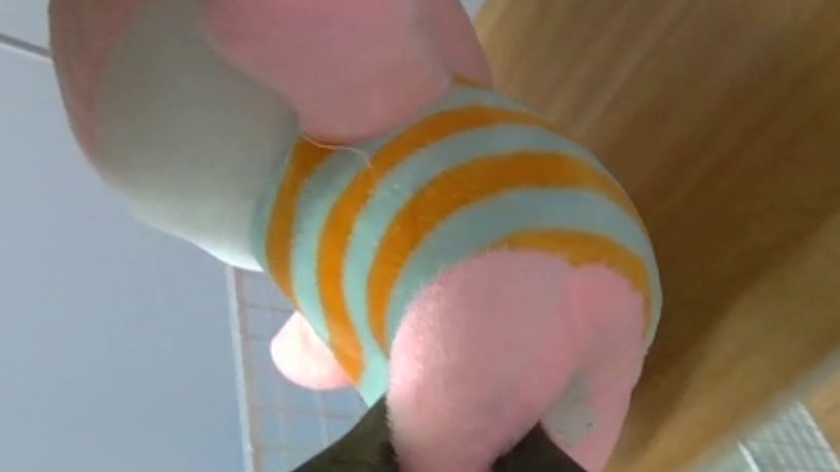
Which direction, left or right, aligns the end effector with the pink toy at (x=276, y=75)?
Left.
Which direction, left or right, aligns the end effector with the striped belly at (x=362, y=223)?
Left.
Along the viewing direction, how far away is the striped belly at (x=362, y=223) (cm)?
13.3 cm.
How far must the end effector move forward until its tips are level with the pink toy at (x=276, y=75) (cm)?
3.5 cm.
